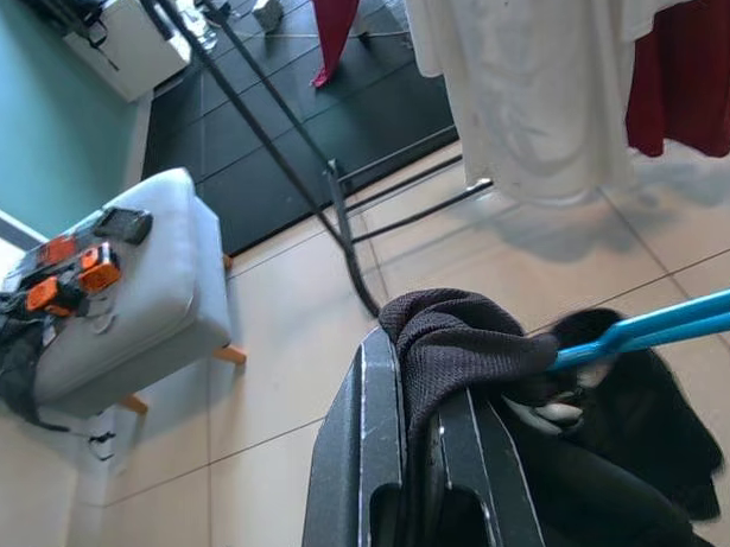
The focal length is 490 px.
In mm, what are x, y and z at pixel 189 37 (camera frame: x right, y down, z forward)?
(-244, -328, 675)

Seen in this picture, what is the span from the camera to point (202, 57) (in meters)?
0.695

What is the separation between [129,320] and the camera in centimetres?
98.6

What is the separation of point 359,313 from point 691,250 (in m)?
0.718

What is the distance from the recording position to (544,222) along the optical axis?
3.612 ft

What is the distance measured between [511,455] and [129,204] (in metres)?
1.305

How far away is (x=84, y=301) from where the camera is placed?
1.062m

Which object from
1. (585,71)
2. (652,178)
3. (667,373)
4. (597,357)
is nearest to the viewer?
(597,357)

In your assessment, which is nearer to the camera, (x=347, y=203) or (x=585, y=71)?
(x=585, y=71)

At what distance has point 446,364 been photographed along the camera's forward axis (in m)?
0.078

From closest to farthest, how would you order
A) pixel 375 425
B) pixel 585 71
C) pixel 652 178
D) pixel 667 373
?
1. pixel 375 425
2. pixel 667 373
3. pixel 585 71
4. pixel 652 178

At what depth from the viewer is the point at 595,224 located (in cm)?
104.4

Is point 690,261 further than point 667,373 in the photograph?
Yes

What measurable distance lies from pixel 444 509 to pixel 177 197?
4.027 feet

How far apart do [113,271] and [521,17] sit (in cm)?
92.2

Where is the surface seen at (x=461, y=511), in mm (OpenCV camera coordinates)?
(12, 30, 60)

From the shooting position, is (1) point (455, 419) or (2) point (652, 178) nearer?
(1) point (455, 419)

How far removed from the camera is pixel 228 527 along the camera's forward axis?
1066 mm

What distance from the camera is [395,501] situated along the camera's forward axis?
0.060 meters

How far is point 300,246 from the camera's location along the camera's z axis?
4.608 feet

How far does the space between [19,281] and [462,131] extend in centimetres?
110.8

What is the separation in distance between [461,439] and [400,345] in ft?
0.078

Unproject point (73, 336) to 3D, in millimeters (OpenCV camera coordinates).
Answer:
(-625, 135, 1044)
